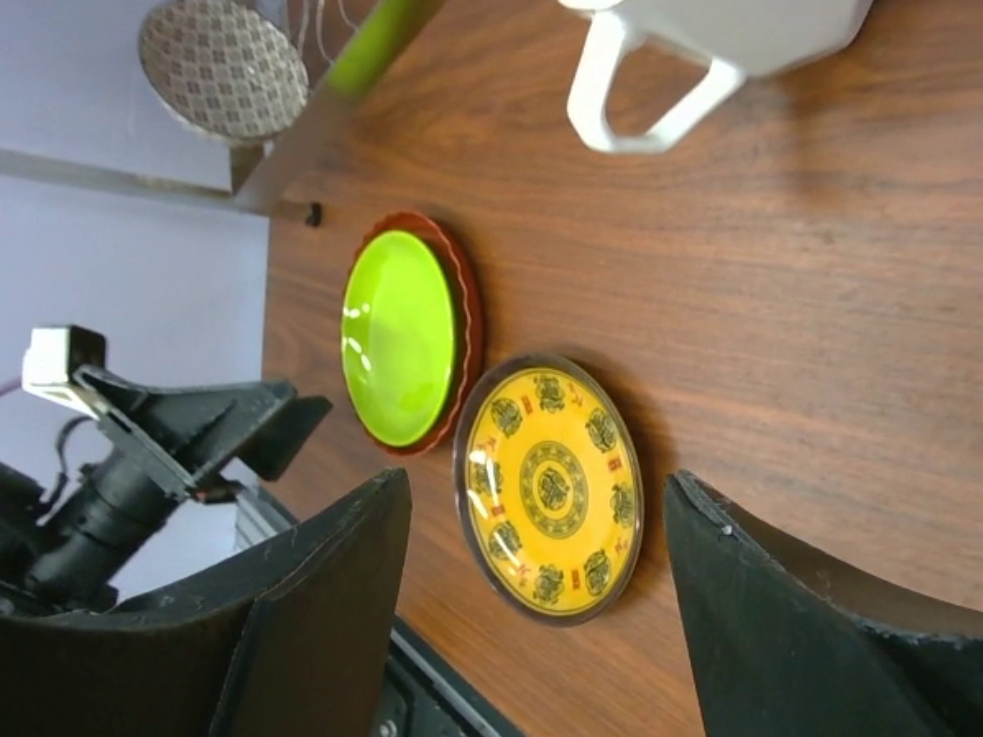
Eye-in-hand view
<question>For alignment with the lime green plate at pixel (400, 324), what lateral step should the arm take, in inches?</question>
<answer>Something like 4 in left.</answer>
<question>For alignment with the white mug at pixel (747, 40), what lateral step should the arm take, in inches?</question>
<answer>Something like 3 in right.</answer>
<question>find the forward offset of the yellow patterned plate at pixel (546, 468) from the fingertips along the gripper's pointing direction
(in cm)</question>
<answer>I'd say 13 cm.</answer>
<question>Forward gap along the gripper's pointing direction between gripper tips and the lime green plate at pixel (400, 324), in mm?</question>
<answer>Approx. 267 mm.</answer>
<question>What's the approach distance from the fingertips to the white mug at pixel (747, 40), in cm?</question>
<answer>Roughly 15 cm ahead of the tips.</answer>
